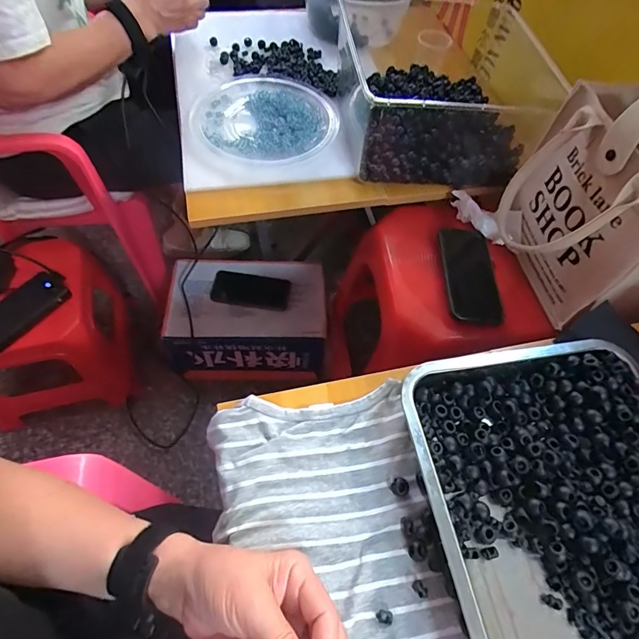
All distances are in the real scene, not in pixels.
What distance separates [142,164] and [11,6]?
356 mm

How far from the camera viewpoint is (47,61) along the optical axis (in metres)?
0.55

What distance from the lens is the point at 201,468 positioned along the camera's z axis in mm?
883

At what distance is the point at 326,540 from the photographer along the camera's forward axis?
0.34 metres

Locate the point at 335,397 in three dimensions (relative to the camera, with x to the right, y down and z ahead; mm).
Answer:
(17, 79, 413)

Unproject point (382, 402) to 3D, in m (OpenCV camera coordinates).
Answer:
(0.064, 0.084, 0.412)

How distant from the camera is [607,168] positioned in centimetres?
45.5

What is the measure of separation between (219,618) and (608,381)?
395mm

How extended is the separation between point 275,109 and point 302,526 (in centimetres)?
60.9

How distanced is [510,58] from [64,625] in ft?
3.25

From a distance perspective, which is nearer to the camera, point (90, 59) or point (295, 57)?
point (90, 59)

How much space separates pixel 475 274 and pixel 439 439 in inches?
17.50

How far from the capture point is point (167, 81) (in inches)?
35.26

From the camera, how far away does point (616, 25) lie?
2.110 ft

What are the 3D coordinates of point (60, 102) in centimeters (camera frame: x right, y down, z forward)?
(-38.3, -32.1, 60.4)

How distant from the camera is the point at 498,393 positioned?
40.4cm

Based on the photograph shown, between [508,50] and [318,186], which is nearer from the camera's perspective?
[318,186]

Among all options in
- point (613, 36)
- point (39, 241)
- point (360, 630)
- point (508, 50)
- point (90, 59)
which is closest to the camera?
point (360, 630)

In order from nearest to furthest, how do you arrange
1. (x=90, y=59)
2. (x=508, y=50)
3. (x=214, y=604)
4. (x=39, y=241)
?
(x=214, y=604), (x=90, y=59), (x=508, y=50), (x=39, y=241)

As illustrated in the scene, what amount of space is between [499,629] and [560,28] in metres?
0.85

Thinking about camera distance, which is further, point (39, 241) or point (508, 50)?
point (39, 241)

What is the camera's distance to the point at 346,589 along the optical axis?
0.33 metres

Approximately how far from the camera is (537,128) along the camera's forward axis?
555 mm
